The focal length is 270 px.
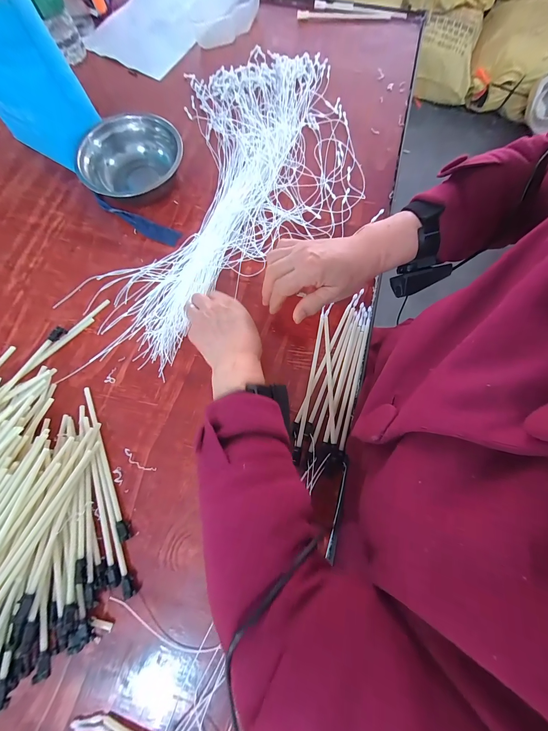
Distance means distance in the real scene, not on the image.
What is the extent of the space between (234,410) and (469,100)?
200.6 cm

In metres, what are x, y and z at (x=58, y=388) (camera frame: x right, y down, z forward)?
(-0.296, 0.032, 0.370)

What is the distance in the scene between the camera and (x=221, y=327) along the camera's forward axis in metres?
0.310

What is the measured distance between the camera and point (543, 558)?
0.104 meters

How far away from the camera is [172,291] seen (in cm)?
39.6

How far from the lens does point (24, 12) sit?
320mm

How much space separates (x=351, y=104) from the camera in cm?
49.5

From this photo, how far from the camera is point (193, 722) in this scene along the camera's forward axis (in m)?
0.273

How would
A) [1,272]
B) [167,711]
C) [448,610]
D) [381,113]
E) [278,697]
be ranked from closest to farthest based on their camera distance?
[448,610]
[278,697]
[167,711]
[1,272]
[381,113]

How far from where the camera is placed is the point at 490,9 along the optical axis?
4.418 ft

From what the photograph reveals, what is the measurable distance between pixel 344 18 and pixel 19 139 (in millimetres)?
689

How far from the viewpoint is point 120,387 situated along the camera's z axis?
0.372m

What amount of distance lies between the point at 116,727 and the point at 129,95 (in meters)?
0.956

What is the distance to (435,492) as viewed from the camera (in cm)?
14.5

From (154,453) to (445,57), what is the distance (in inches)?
79.80

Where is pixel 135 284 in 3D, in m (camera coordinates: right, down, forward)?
(-0.209, -0.122, 0.408)

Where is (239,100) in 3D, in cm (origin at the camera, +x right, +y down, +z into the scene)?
(-6.2, -48.2, 49.2)

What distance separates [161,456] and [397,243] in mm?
383

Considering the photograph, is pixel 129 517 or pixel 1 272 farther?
pixel 1 272

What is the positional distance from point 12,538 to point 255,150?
622mm

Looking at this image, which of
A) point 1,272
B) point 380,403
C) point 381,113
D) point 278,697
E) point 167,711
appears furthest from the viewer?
point 381,113

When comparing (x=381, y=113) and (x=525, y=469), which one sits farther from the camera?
(x=381, y=113)

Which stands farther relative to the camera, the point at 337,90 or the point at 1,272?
the point at 337,90
